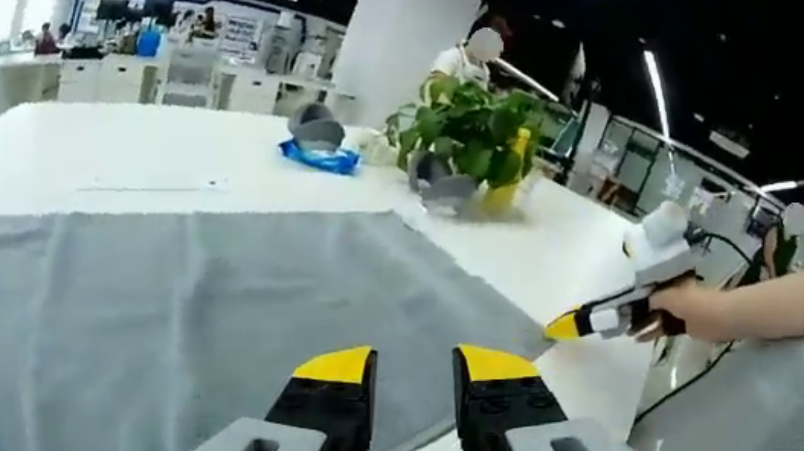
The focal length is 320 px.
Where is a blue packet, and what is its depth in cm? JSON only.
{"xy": [342, 162], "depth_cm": 66.0}
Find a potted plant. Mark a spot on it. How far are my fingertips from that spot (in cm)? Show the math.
Where the fingertips would meet: pixel (422, 325), depth ≈ 12.4 cm
Potted plant: pixel (464, 124), depth ≈ 68.1 cm
Ahead = object depth - fingertip depth = 68.1 - 12.4 = 55.7 cm
Right of the fingertips ≈ 7.9 cm
Down from the fingertips ≈ -21.7 cm
Straight-line distance = sqrt(ahead^2 + right^2 + down^2) = sqrt(55.7^2 + 7.9^2 + (-21.7)^2) = 60.3 cm
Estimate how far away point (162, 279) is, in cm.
21.4
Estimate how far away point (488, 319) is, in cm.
35.2
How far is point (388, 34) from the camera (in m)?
2.995
